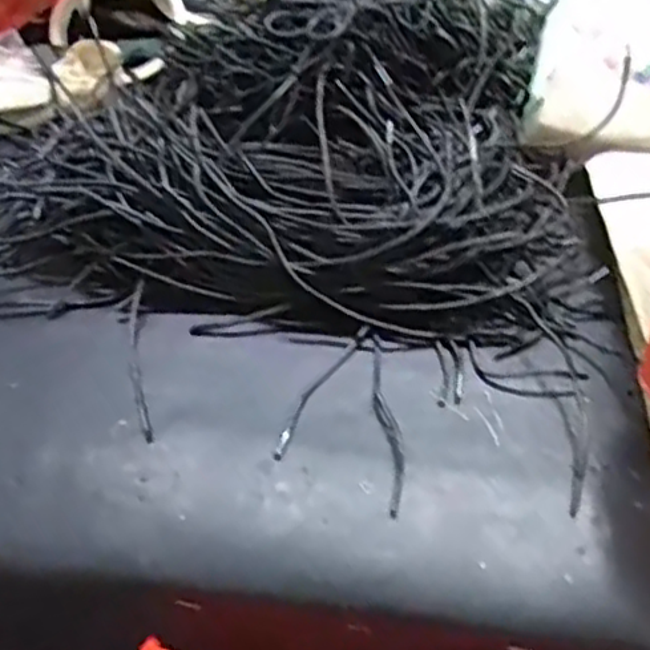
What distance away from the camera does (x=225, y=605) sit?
35.2cm

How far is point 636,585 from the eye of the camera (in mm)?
350

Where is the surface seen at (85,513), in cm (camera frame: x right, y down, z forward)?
(-9.9, 7.9, 36.5)

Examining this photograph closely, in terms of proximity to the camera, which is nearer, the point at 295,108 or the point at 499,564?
the point at 499,564

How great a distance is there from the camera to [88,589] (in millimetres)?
352

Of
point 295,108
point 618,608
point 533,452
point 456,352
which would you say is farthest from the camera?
point 295,108

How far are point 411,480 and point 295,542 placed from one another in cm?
5.9

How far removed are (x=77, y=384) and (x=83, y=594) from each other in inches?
3.98

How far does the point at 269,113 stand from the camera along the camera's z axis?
48.8 centimetres

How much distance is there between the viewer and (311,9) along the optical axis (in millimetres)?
495

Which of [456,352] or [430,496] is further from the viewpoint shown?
[456,352]

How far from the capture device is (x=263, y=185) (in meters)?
0.464

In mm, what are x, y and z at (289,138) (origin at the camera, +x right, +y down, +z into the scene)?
(-21, -108, 500)

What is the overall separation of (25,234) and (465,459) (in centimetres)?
25.4

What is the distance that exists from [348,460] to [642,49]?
1.027ft

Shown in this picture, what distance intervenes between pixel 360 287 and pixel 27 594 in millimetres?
202

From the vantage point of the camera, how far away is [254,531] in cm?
36.0

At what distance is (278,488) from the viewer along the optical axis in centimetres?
37.5

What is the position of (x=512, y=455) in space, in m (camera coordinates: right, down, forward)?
(0.086, 0.060, 0.395)

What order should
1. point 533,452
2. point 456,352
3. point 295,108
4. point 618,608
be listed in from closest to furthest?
point 618,608 < point 533,452 < point 456,352 < point 295,108

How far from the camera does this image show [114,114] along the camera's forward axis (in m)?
0.474

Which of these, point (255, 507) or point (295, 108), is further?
point (295, 108)

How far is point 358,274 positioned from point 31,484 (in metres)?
0.178
